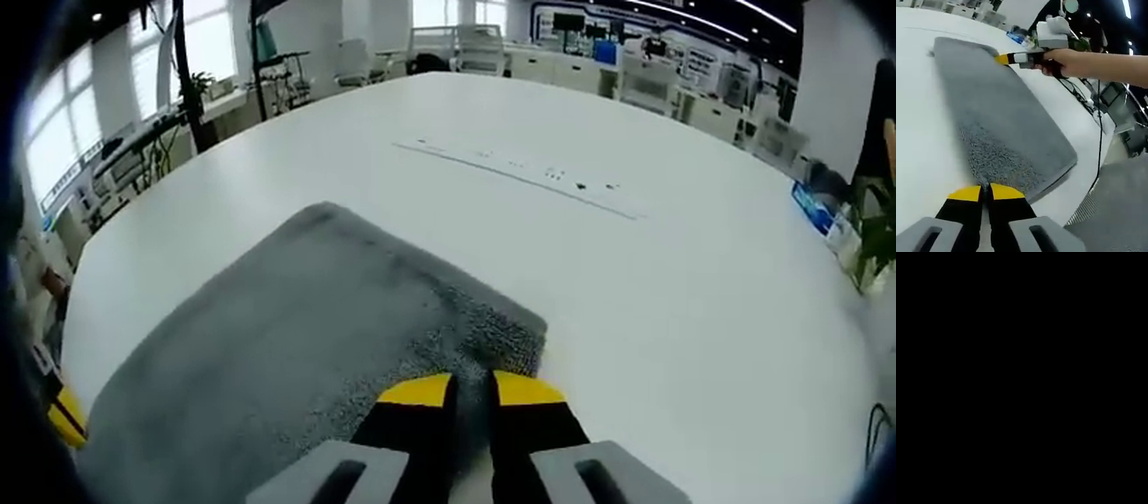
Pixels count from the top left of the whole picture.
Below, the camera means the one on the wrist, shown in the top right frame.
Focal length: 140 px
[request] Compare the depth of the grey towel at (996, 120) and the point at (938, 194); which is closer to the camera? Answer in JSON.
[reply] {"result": "point at (938, 194)"}
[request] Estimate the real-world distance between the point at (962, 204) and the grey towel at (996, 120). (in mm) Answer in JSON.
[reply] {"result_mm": 111}
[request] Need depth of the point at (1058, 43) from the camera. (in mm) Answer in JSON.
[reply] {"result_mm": 247}
